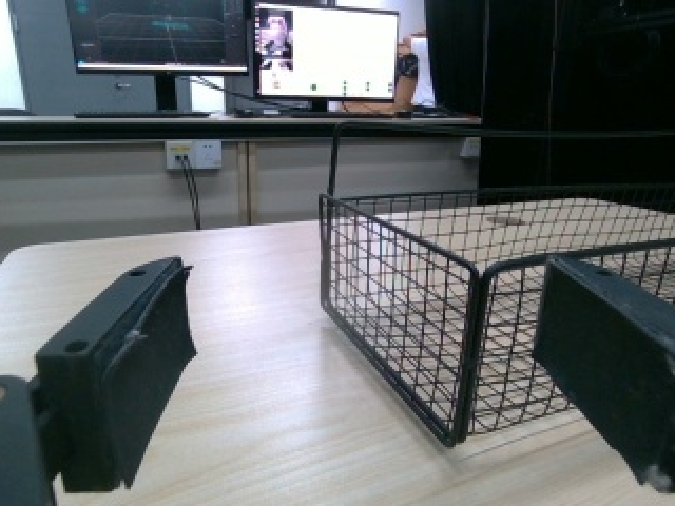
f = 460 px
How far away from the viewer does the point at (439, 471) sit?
18.4 cm
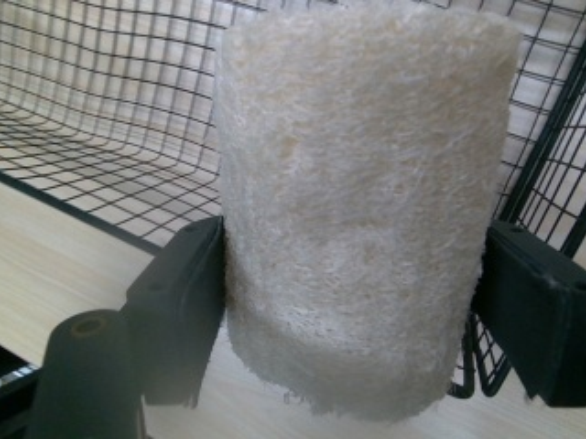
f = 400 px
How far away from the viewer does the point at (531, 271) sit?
7.3 cm
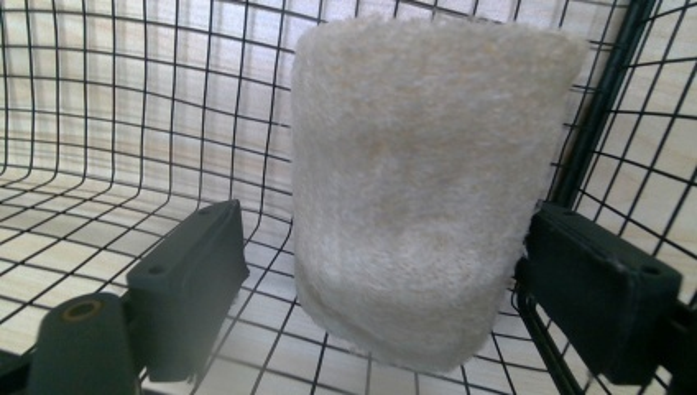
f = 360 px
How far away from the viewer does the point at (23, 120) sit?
15.3 cm
